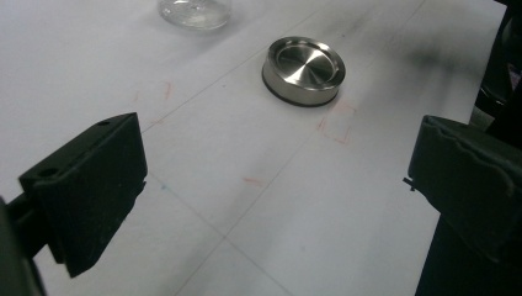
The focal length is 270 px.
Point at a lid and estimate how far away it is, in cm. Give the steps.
Position in the image: (303, 70)
Endpoints: (266, 58), (341, 85)
Size in the image = sqrt((341 - 266)**2 + (85 - 58)**2) = 80 px
True size ~ 6.7 cm
Distance from the camera = focal length * true size / size in the image = 270 * 6.7 / 80 = 22.6 cm
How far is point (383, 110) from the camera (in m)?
0.241
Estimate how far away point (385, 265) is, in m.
0.163
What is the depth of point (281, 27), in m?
0.289
